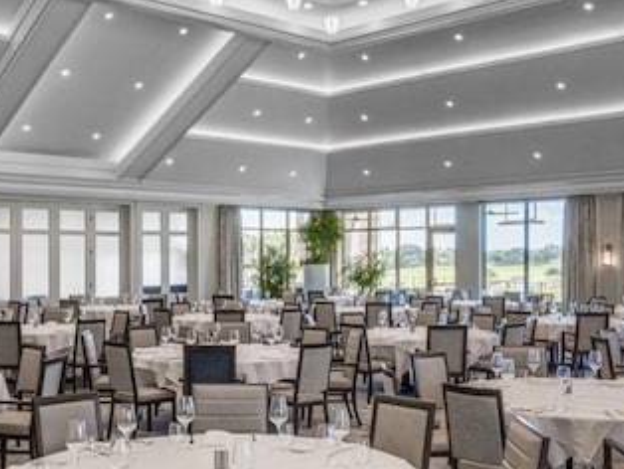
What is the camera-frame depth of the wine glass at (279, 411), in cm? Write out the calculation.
Opposite edges: (279, 393), (279, 434)
Physical size parallel to the image plane ≈ 20.7 cm
Size in the image = 434 - 393 = 41 px
Focal length ≈ 810 px
Depth = focal length · physical size / size in the image = 810 · 20.7 / 41 = 409.0 cm
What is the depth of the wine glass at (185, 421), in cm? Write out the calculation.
Opposite edges: (190, 394), (186, 438)
Physical size parallel to the image plane ≈ 22.3 cm
Size in the image = √((190 - 186)² + (438 - 394)²) = 44 px
Depth = focal length · physical size / size in the image = 810 · 22.3 / 44 = 410.5 cm
